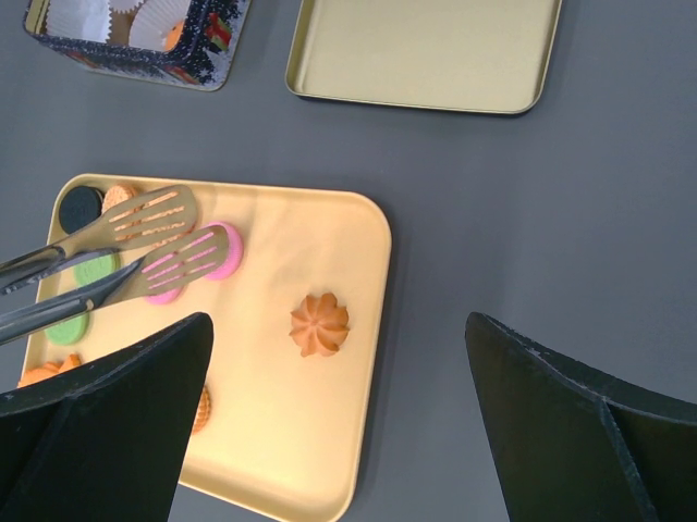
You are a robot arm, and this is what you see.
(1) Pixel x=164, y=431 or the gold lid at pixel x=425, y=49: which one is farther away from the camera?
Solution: gold lid at pixel x=425, y=49
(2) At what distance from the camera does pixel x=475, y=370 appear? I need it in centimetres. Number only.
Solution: 13.9
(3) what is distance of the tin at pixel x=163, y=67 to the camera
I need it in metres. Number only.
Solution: 0.322
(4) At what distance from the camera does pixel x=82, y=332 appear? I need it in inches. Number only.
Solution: 14.1
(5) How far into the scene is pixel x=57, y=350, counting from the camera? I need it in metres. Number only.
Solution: 0.369
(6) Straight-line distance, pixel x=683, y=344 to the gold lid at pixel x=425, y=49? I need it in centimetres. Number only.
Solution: 23.9
